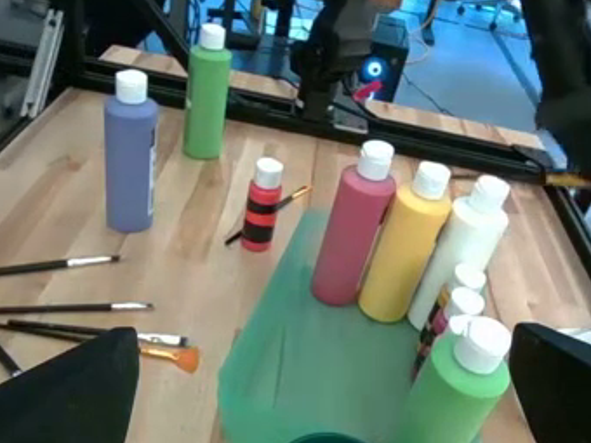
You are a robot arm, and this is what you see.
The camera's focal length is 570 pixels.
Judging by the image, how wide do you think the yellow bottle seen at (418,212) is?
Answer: About 45 mm
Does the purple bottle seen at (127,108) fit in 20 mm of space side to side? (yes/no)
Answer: No
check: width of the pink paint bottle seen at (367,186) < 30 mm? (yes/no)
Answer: No
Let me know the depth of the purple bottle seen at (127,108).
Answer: About 511 mm
